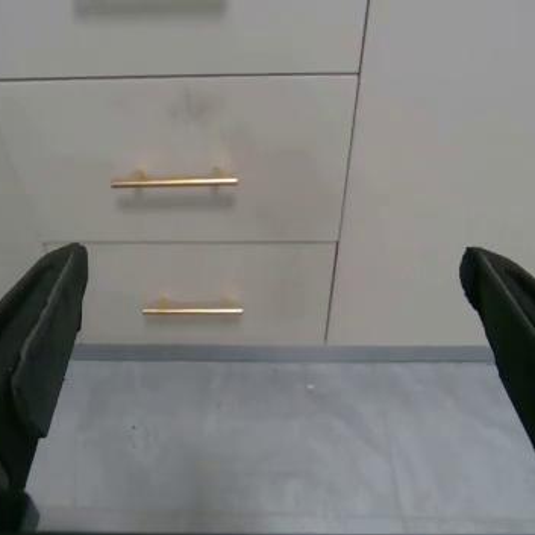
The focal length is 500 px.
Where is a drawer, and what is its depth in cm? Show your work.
Position in the image: (259, 128)
Opposite edges: (12, 159), (346, 159)
Apparent size = 346 - 12 = 334 px
Real size ≈ 40.1 cm
Distance = focal length * real size / apparent size = 500 * 40.1 / 334 = 60.0 cm
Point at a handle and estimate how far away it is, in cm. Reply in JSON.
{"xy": [219, 181], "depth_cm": 60.5}
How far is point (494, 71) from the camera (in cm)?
52.3
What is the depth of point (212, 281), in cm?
74.1
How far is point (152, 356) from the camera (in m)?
0.872
